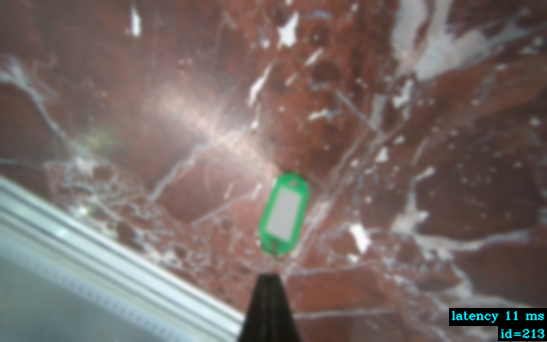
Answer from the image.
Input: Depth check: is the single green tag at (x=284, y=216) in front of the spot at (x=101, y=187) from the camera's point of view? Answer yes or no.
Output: yes
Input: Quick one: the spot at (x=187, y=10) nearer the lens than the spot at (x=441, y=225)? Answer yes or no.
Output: yes
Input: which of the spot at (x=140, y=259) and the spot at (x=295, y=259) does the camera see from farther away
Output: the spot at (x=140, y=259)
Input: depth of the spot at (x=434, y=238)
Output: 0.133 m
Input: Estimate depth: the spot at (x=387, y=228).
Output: 0.136 m
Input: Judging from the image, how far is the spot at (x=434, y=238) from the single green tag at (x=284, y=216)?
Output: 0.110 m
